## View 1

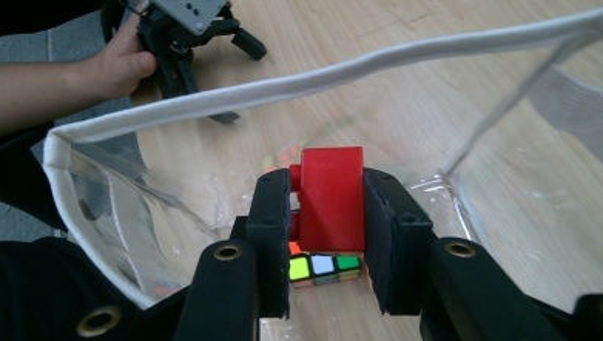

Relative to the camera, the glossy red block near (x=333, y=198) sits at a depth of 9.8 cm.
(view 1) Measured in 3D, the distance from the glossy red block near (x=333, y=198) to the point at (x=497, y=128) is 31.1 cm.
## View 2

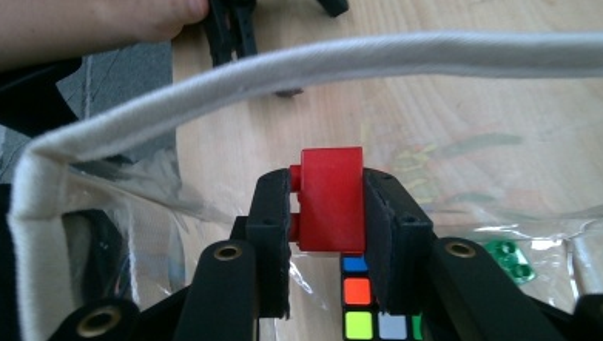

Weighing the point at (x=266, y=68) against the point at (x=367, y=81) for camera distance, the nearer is the point at (x=266, y=68).
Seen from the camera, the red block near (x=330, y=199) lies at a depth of 9.7 cm.
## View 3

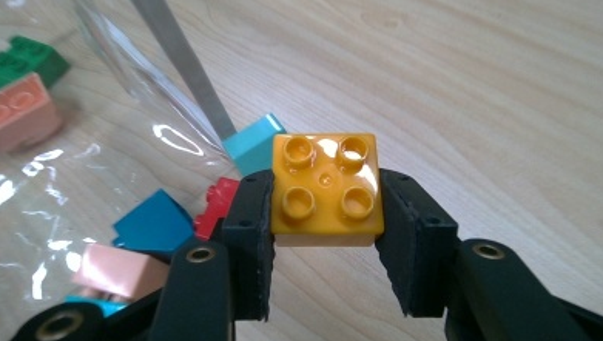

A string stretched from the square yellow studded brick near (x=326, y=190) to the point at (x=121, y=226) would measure 11.3 cm.
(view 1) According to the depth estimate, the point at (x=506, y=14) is 39.9 cm from the camera.
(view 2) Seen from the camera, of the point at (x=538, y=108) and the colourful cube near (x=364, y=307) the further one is the point at (x=538, y=108).
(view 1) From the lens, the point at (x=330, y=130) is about 35.9 cm away.
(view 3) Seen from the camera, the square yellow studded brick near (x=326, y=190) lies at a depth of 9.4 cm.
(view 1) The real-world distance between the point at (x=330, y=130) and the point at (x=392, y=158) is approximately 7.0 cm.
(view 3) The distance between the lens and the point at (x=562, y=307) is 5.4 cm.
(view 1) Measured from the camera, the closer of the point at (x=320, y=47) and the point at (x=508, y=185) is the point at (x=508, y=185).
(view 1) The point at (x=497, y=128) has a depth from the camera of 34.0 cm.
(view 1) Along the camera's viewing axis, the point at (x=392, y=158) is 33.8 cm out.
